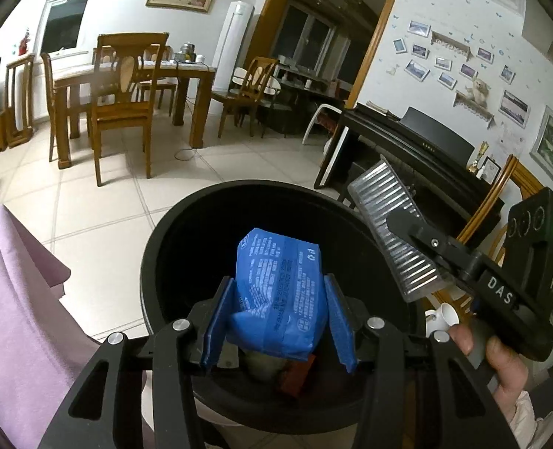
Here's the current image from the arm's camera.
Question: Compute the depth of the spot at (x=197, y=106) in camera coordinates. [millimeters]
Answer: The camera is 1720 millimetres from the spot at (x=197, y=106).

Question: Give the pixel coordinates of the blue plastic packet.
Answer: (x=279, y=292)

Question: Point to a black piano.
Answer: (x=413, y=144)

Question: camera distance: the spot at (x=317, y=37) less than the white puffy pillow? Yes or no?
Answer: This photo doesn't show any white puffy pillow.

Question: Farther one, the spot at (x=452, y=136) or the round black trash bin seen at (x=165, y=237)?
Answer: It would be the spot at (x=452, y=136).

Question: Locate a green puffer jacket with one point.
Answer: I can't answer that: there isn't a green puffer jacket in the photo.

